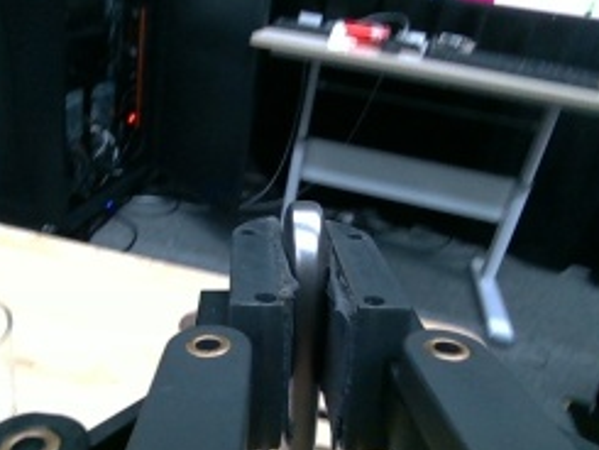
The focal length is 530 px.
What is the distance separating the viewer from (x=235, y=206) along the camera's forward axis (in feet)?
5.718

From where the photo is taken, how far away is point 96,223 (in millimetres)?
1794

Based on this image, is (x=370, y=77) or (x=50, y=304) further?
(x=370, y=77)

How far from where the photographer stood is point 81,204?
1.714m

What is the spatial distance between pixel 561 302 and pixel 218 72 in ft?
4.555

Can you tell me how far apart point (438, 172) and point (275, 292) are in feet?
5.962

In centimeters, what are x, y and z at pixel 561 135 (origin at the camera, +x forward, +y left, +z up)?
(187.9, -87.4, 29.9)

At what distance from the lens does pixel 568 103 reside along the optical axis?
4.255 ft

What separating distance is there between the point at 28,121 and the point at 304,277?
161.5cm

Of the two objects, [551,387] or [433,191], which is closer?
[551,387]

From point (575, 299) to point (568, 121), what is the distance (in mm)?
613

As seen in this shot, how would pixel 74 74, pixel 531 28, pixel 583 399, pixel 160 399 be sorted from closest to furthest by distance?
pixel 160 399, pixel 583 399, pixel 74 74, pixel 531 28

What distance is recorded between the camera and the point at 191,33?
1.749 m

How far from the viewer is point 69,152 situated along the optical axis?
1.591 metres

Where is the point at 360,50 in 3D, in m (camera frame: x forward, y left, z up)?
(1.377, -0.150, 0.440)

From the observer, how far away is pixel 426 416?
66mm

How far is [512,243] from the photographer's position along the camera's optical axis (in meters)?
2.061

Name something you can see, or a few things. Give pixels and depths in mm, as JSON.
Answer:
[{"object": "utensil handle", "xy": [301, 231], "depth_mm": 100}]
